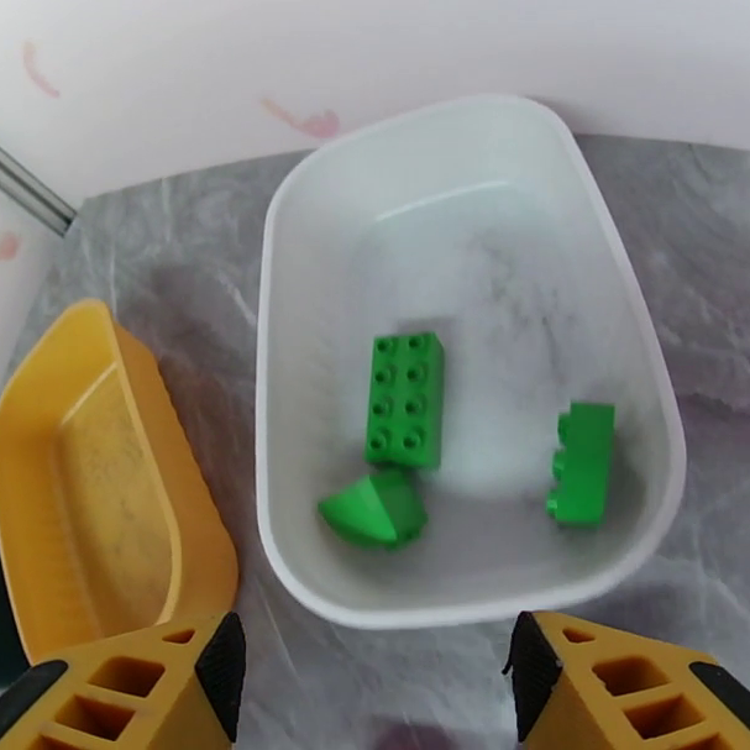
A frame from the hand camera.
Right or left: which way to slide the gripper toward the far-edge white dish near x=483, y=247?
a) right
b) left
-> a
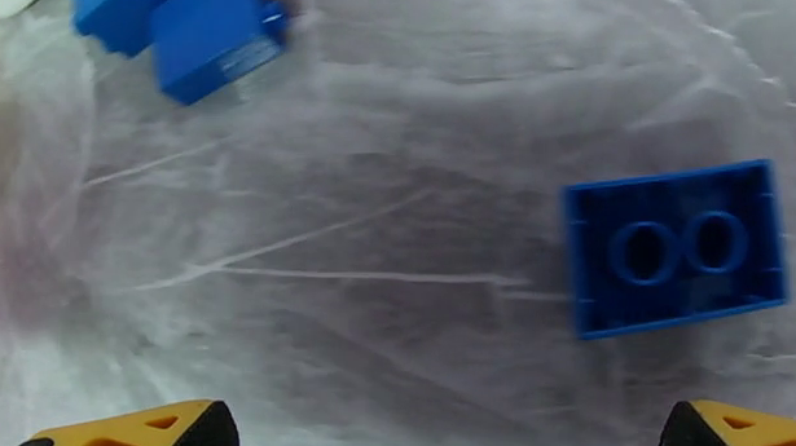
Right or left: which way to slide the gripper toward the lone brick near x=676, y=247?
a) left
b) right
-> b
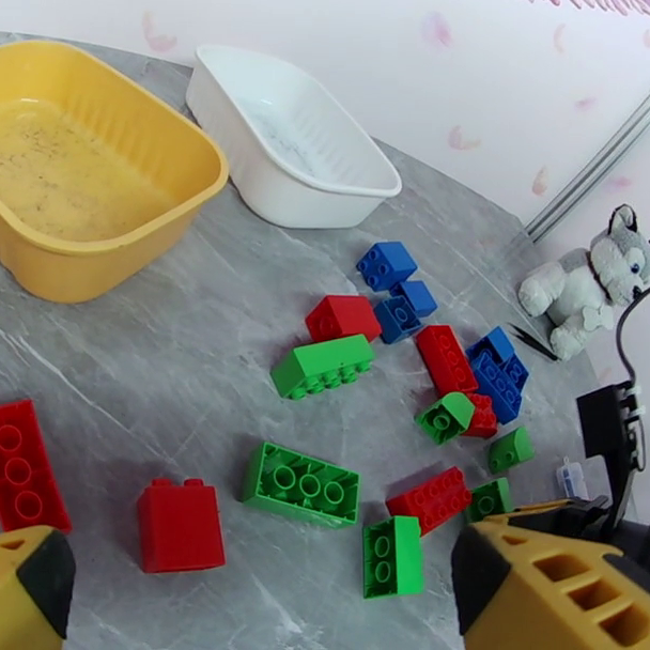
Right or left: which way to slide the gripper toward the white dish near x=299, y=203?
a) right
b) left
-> a
